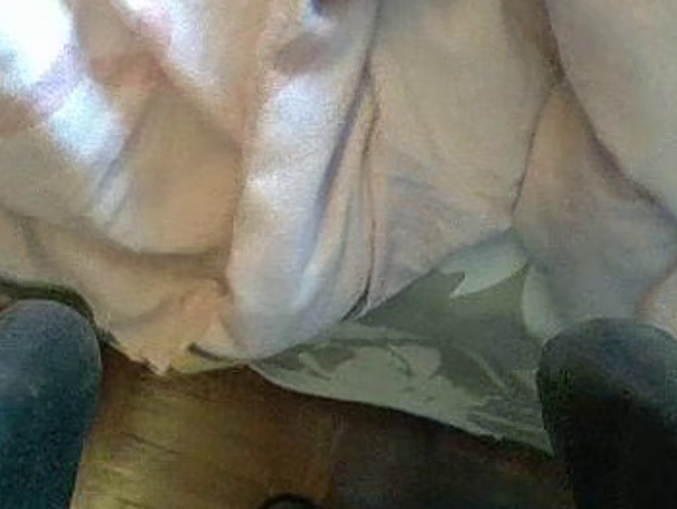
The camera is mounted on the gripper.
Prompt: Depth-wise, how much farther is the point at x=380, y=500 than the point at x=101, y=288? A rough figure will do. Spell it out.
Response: three hundred fifty-two millimetres

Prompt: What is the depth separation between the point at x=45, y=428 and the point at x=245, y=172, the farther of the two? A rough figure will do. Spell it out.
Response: one hundred forty-four millimetres

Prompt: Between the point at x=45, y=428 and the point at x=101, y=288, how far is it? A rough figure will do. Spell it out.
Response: two hundred fourteen millimetres

